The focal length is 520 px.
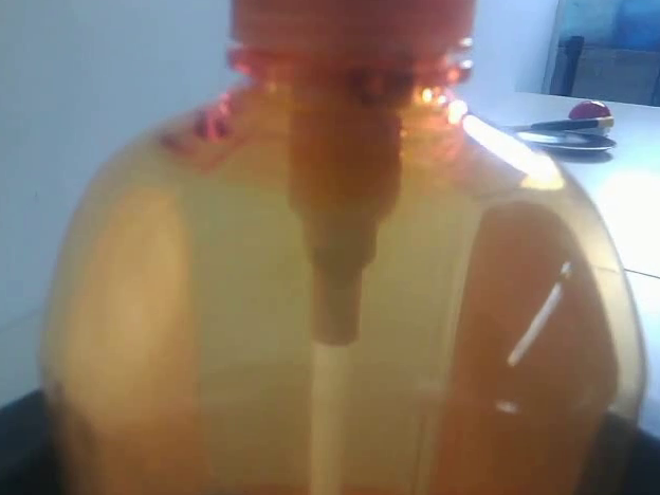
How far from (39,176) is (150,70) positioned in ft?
0.416

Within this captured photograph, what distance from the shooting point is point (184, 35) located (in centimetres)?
45.9

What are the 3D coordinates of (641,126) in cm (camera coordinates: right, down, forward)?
(75.9, -29.6, 127.7)

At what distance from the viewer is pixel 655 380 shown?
0.401 meters

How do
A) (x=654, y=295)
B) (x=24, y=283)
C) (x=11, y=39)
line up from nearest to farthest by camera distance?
1. (x=11, y=39)
2. (x=24, y=283)
3. (x=654, y=295)

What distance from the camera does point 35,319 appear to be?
1.399ft

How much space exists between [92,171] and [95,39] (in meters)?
0.105

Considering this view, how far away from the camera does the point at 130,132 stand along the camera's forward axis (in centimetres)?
44.8

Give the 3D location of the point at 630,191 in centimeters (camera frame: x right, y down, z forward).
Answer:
(45.8, -8.5, 80.2)

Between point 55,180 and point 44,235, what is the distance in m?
0.046

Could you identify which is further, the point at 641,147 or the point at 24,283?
the point at 641,147

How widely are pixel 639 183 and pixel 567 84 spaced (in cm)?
276.4

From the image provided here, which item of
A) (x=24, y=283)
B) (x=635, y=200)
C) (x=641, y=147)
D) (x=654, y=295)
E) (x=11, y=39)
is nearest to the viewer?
(x=11, y=39)

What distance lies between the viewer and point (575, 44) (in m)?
3.760

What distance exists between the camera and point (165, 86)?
0.460 m

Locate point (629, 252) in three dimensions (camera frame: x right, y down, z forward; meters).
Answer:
(0.341, 0.005, 0.602)

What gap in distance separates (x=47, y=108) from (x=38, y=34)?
52 mm

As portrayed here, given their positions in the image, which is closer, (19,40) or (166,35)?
(19,40)

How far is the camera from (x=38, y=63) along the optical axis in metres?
0.366

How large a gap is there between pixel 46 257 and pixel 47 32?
0.575 ft

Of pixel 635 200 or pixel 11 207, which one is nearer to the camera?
pixel 11 207

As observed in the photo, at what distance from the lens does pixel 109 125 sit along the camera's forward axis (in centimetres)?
43.0

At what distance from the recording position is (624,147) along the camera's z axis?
1.067 metres
